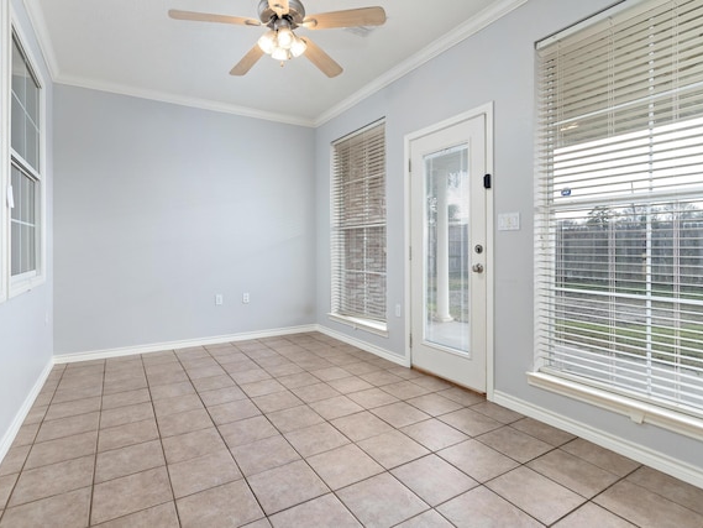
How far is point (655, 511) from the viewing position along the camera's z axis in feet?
5.38

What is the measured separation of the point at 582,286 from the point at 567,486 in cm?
110

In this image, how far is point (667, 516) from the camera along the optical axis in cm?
161

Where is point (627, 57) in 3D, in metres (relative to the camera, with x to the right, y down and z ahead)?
(1.48, -1.11, 2.09)

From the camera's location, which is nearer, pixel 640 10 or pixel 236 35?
pixel 640 10

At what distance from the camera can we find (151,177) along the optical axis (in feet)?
13.0

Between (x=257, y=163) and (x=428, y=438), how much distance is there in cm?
363

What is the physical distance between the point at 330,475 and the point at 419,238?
2.12m

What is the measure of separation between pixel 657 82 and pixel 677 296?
108 cm

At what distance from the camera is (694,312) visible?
6.13ft

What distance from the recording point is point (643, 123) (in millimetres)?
2036

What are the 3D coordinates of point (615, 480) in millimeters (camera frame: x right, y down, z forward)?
(1252, 1026, 1846)

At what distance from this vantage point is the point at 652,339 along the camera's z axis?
6.58 ft

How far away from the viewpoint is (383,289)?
397cm

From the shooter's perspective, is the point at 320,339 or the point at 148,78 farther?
the point at 320,339

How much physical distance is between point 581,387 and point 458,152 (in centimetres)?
183

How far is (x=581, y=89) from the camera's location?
228 centimetres

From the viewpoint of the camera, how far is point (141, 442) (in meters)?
2.15

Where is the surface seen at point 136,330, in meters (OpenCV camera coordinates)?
(-2.25, 0.70, 3.90)

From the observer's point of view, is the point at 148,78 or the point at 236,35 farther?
the point at 148,78

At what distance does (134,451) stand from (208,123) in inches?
137

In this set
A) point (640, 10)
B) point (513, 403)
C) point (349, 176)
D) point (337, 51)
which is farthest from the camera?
point (349, 176)

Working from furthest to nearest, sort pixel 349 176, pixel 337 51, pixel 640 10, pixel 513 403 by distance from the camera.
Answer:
pixel 349 176
pixel 337 51
pixel 513 403
pixel 640 10
